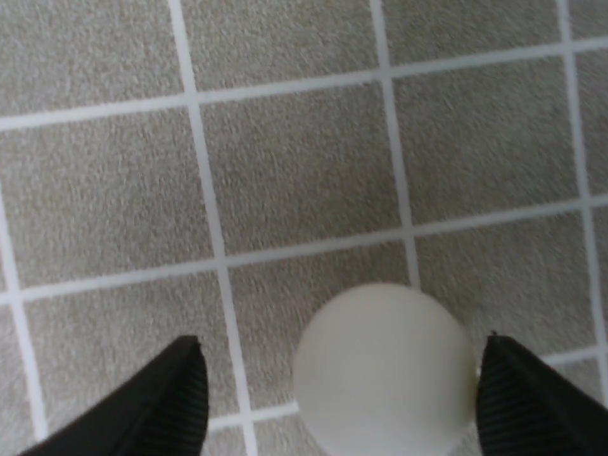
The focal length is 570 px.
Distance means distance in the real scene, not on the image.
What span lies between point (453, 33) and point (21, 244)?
0.117 meters

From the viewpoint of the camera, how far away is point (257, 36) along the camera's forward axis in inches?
5.53

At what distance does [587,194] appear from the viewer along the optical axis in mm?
147

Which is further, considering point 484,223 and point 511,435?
point 484,223

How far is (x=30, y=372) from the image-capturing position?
0.140m

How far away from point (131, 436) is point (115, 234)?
7.1 centimetres

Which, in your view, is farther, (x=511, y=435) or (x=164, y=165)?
(x=164, y=165)

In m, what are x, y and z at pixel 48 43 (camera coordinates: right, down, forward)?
(-0.059, -0.043, 0.138)

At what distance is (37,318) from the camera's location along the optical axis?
0.459 feet

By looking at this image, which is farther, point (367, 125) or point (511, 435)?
point (367, 125)

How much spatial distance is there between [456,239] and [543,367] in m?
0.052

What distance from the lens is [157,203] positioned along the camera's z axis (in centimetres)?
14.1

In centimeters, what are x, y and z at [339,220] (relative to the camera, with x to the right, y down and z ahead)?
(0.9, -0.2, 14.3)

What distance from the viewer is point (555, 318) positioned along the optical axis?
0.148 metres

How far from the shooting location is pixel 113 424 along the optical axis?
8.2 centimetres

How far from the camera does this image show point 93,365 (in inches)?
5.55

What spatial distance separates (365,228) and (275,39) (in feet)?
0.168

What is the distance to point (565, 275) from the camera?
147mm

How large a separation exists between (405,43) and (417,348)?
0.076 meters

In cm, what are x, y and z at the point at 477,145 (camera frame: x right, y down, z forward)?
(4.4, -2.1, 14.5)
